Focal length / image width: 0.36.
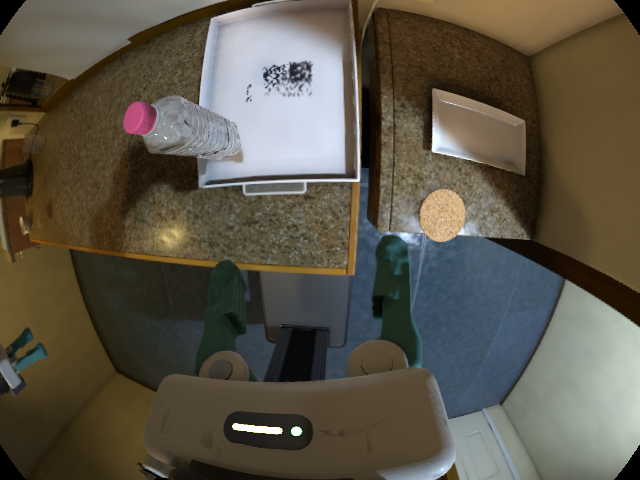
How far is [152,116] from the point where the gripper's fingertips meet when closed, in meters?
0.195

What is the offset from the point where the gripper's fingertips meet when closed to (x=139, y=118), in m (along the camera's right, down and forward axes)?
(-0.152, -0.120, 0.015)

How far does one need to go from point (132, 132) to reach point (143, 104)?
0.089 ft

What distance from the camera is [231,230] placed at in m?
0.379

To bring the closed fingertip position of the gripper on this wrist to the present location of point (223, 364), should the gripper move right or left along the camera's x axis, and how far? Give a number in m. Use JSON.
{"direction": "left", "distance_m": 0.025}

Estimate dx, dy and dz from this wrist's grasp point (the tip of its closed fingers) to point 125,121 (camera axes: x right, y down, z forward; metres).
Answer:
(-0.174, -0.123, 0.015)

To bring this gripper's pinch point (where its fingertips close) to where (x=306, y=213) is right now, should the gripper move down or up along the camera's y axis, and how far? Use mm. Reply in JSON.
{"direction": "up", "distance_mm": 55}

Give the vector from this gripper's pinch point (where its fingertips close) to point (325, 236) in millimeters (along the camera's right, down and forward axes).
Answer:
(16, -19, 249)

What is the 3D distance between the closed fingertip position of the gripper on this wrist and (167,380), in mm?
89

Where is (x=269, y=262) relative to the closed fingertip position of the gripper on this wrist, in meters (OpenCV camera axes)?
(-0.081, 0.026, 0.267)

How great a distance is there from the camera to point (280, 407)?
0.125 feet

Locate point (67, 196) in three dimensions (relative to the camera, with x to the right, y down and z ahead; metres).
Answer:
(-0.788, -0.136, 0.388)

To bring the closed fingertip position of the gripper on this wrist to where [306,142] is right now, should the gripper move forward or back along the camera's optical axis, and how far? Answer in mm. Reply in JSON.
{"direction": "forward", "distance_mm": 209}

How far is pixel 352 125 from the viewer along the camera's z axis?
12.59 inches

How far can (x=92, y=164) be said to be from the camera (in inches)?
14.16

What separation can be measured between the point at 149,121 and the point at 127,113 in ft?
0.093

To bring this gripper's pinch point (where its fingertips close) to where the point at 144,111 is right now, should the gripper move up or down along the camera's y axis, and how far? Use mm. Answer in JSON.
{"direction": "up", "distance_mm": 126}

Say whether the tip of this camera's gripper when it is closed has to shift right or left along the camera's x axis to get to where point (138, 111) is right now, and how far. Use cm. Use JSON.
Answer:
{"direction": "left", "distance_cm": 15.5}

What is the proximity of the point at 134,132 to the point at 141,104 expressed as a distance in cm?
2.6

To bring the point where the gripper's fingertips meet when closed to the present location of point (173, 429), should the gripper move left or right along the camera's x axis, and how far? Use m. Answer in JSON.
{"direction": "left", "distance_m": 0.027}
